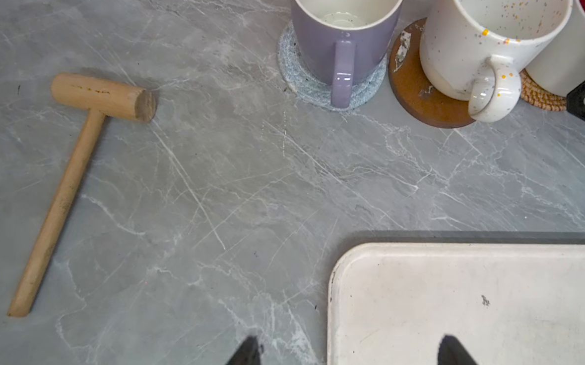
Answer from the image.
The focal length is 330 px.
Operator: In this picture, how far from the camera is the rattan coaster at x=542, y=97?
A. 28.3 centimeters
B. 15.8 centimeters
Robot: A
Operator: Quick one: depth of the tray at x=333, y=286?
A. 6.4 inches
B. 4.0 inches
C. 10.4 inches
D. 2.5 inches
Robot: C
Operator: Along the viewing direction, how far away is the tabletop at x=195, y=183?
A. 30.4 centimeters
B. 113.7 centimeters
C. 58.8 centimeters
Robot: A
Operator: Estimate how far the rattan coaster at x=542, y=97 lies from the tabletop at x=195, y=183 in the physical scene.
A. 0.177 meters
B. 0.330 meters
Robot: B
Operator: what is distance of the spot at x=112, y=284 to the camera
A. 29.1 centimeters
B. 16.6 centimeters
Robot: A
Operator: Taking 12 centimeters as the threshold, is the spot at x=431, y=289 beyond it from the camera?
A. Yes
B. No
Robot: A
